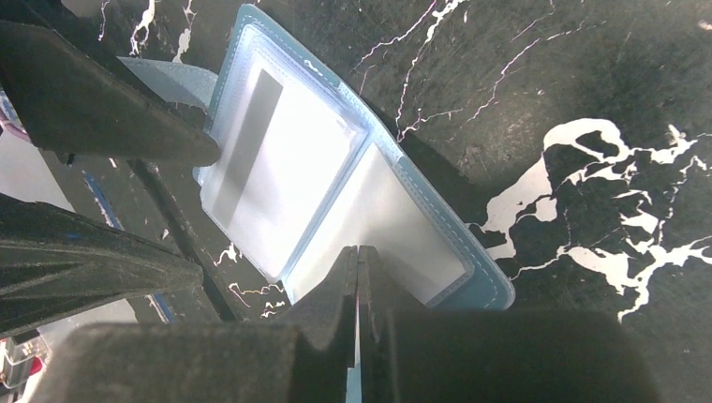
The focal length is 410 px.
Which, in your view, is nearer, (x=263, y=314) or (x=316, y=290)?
(x=316, y=290)

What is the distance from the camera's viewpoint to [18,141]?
41.8cm

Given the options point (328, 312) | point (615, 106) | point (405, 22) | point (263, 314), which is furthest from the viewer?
point (263, 314)

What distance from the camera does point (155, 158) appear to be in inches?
7.37

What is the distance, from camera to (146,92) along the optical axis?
0.548 feet

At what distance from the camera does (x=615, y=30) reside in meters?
0.104

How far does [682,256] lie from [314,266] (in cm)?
13.3

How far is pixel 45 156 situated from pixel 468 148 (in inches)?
16.17

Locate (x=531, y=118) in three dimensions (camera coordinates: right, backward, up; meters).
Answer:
(0.053, -0.122, 0.025)

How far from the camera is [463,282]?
14.4 cm

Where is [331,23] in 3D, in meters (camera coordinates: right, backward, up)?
(-0.010, -0.156, 0.068)

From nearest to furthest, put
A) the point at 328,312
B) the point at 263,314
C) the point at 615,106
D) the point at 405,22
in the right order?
the point at 328,312, the point at 615,106, the point at 405,22, the point at 263,314

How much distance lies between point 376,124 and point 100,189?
0.282m

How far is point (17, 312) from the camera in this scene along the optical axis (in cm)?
13.4

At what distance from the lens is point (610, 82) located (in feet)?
0.352

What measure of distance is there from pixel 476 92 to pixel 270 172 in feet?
0.309

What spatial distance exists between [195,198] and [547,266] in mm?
200

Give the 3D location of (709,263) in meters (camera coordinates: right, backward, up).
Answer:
(0.094, -0.105, -0.017)

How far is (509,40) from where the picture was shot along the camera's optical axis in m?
0.120

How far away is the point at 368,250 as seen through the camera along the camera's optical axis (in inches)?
5.51

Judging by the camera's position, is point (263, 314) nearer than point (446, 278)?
No

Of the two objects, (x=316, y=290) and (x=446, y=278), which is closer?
(x=316, y=290)

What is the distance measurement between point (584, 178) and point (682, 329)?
0.051 meters
